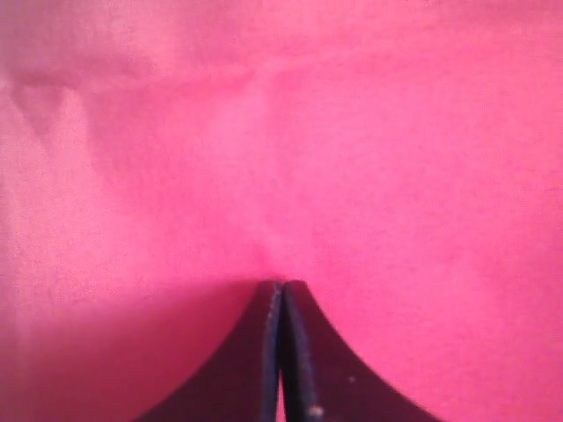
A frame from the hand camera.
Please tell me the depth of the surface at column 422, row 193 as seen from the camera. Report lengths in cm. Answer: About 12 centimetres.
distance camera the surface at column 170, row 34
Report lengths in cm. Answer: Maybe 12 centimetres.
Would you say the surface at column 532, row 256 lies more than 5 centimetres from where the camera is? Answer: yes
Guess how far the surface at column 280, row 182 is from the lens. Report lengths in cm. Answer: 12 centimetres.
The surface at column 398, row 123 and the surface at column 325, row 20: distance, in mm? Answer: They're about 35 millimetres apart.
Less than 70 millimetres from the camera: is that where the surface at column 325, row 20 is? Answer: no
